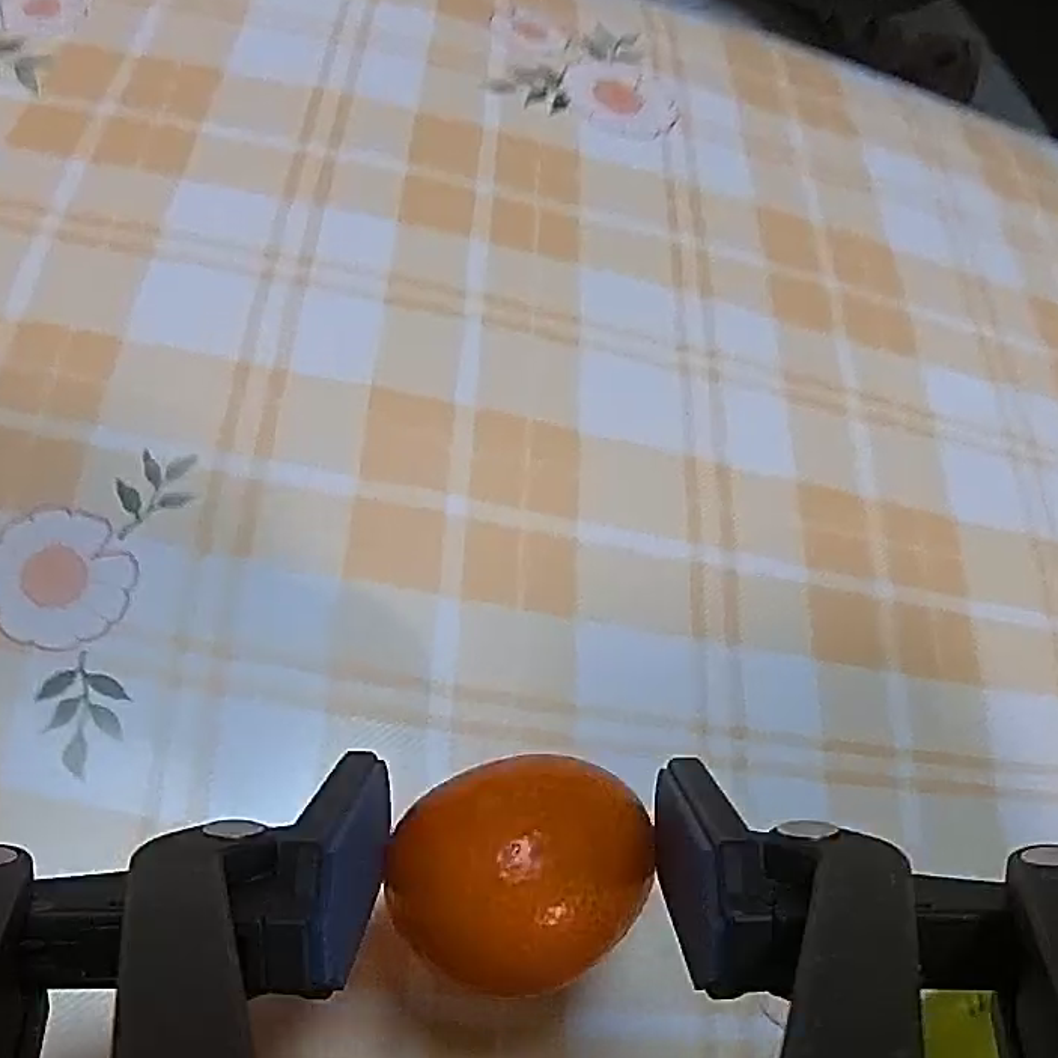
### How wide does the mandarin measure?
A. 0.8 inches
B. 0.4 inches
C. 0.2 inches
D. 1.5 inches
D.

